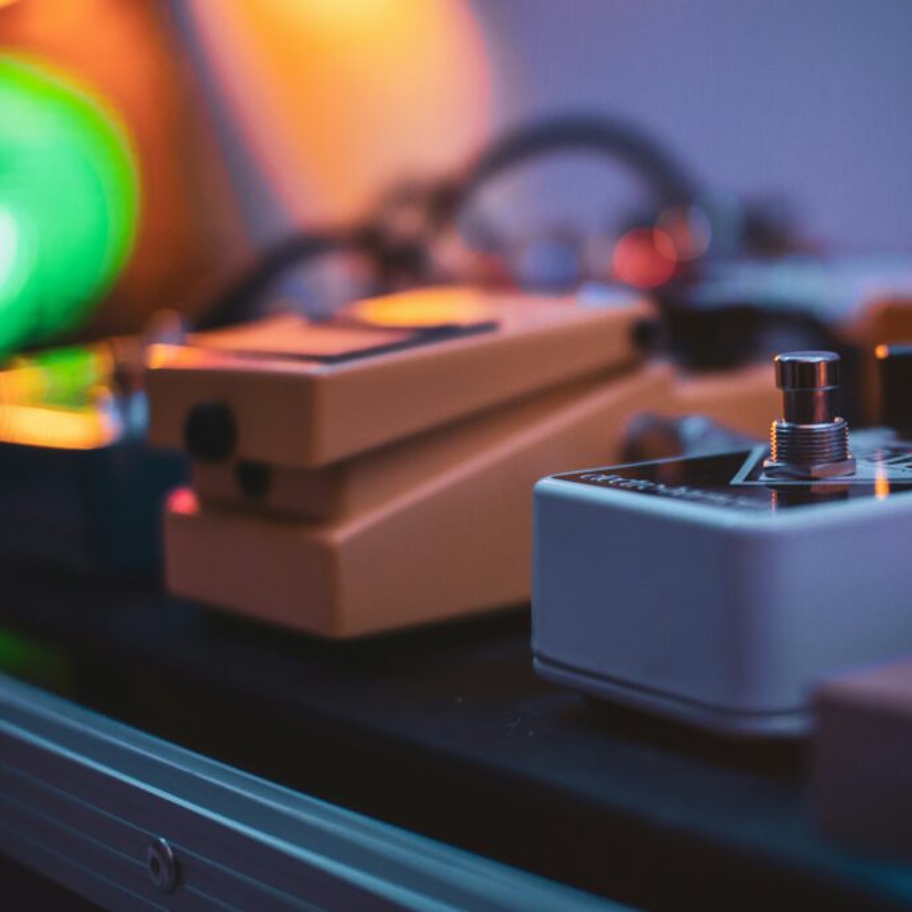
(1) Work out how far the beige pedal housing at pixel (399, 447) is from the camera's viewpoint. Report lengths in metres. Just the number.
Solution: 0.407
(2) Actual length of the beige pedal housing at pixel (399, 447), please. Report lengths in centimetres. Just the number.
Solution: 11.7
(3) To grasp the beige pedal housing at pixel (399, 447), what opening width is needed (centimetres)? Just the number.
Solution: 6.2
